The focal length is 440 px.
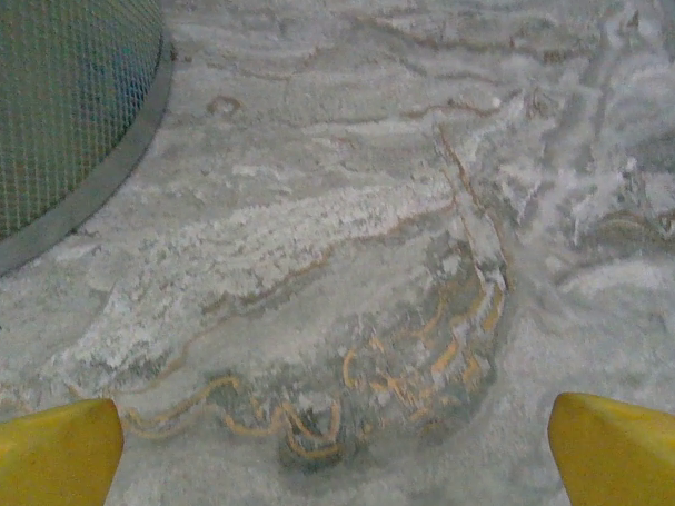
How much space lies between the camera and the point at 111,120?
15.8 centimetres

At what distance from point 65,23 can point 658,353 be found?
8.98 inches

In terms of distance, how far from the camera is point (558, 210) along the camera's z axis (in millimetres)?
178

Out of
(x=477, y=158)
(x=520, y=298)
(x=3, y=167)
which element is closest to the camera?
(x=3, y=167)

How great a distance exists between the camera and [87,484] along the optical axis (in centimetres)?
8.2

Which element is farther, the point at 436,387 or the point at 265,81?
the point at 265,81

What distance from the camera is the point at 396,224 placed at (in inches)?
6.81

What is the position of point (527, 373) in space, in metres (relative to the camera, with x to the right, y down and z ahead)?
(0.067, 0.042, 0.152)

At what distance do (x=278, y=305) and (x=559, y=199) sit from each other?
12.3 centimetres

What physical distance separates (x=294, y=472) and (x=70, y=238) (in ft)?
0.39

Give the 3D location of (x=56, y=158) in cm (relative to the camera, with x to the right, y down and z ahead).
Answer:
(-9.4, -3.2, 14.3)

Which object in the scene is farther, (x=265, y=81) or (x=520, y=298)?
(x=265, y=81)

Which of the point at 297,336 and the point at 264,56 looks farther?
the point at 264,56

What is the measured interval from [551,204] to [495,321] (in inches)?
2.31

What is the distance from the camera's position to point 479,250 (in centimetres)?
17.0

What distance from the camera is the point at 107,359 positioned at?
0.485 feet

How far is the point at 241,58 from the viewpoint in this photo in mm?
204

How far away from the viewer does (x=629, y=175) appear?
18.7cm

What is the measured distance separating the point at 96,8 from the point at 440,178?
13.9 centimetres

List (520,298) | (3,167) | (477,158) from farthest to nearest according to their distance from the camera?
(477,158) → (520,298) → (3,167)

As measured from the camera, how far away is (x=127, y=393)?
0.472 ft

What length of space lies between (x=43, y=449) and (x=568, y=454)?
9.8 centimetres

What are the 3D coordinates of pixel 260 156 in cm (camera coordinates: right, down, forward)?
(-3.2, -4.1, 18.3)
